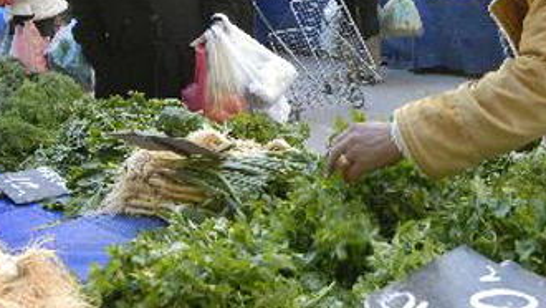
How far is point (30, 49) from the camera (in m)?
6.72
